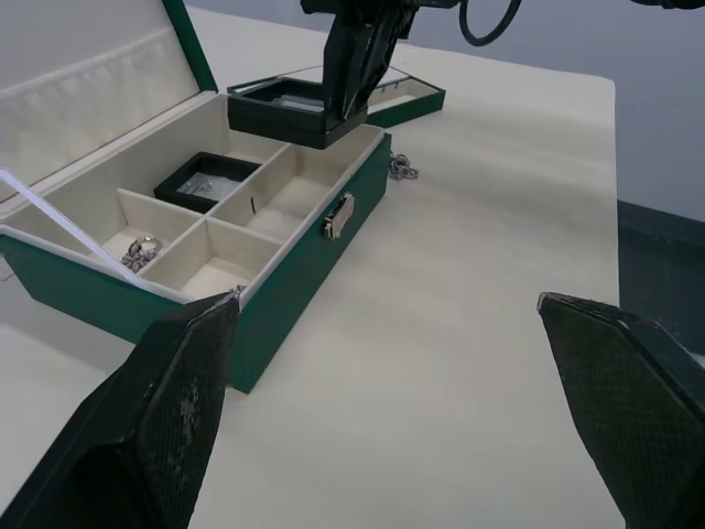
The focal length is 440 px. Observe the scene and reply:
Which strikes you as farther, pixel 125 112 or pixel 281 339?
pixel 125 112

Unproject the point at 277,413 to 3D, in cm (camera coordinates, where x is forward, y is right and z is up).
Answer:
(22.9, -4.0, -7.9)

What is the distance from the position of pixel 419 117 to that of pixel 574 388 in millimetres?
461

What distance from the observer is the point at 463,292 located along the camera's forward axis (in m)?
0.299

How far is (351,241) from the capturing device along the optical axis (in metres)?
0.334

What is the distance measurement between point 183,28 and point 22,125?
160mm

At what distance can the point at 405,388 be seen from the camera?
0.798 feet

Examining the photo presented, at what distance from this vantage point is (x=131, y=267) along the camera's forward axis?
29.3 cm

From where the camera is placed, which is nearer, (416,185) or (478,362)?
(478,362)

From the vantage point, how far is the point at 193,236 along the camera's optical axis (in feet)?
0.919

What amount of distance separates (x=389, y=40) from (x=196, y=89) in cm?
21.1

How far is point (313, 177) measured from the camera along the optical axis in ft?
1.273

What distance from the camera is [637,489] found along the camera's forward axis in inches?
2.68

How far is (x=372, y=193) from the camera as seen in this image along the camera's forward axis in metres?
0.349

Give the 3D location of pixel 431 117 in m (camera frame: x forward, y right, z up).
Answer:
(0.503, 0.092, 0.170)

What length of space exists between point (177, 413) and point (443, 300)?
0.244 m

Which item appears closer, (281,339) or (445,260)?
(281,339)

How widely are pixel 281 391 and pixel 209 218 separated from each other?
0.410ft

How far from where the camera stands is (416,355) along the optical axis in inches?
10.22

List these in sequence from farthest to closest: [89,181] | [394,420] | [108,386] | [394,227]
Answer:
[394,227], [89,181], [394,420], [108,386]

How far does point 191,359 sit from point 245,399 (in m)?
0.175

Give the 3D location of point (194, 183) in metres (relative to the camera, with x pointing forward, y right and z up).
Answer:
(0.360, -0.131, 0.067)

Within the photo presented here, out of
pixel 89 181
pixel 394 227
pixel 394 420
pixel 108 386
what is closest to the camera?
pixel 108 386
